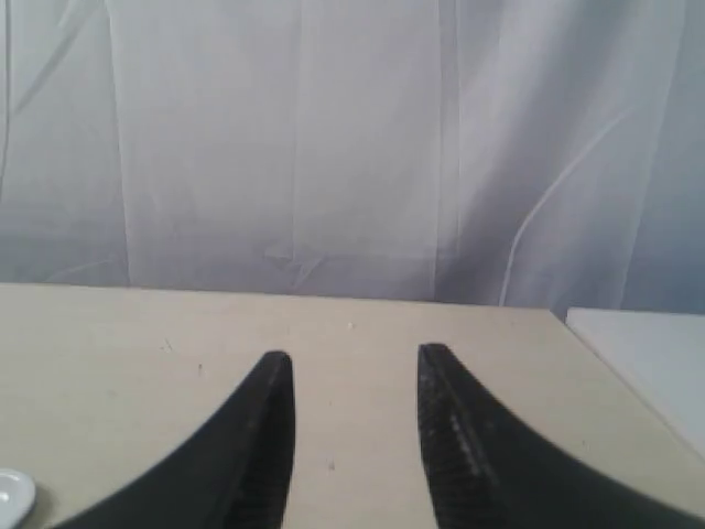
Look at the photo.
is the spot at (x=247, y=508) further away than 10 centimeters from cam
[A] Yes [B] No

B

depth of the spot at (x=508, y=112)
[A] 19.9 centimeters [B] 39.4 centimeters [C] 10.1 centimeters [D] 78.0 centimeters

D

Measure the spot at (x=247, y=508) to the spot at (x=191, y=504), straight line. Give it in cm.

1.0 centimeters

